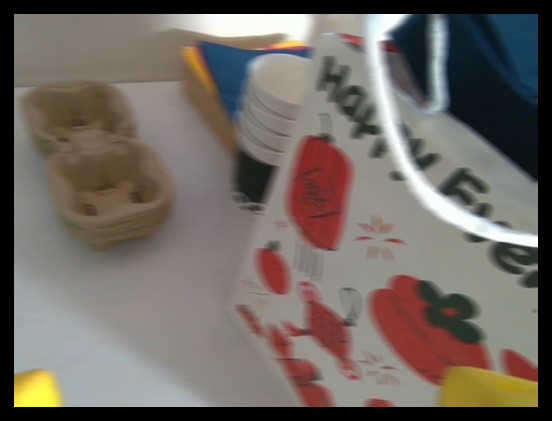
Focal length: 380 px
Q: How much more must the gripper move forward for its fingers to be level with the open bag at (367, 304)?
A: 9.5 centimeters
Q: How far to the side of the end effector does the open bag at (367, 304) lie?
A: right 6.3 centimeters
